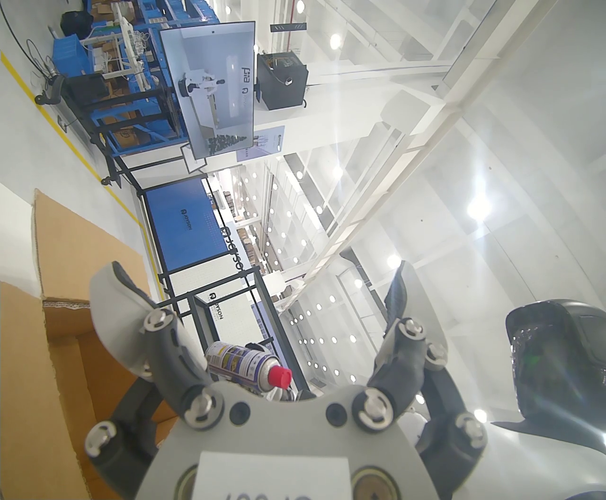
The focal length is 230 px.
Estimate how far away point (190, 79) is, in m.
1.982
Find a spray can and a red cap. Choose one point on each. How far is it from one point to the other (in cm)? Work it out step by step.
Spray can: pixel (257, 370), depth: about 38.4 cm
Red cap: pixel (280, 377), depth: about 37.0 cm
Gap in the image plane: about 4.1 cm
Depth gap = 38.4 - 37.0 = 1.4 cm
Distance = sqrt(gap in the image plane^2 + depth gap^2) = sqrt(4.1^2 + 1.4^2) = 4.3 cm
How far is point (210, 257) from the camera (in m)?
3.385
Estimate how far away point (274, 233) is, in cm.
650.0
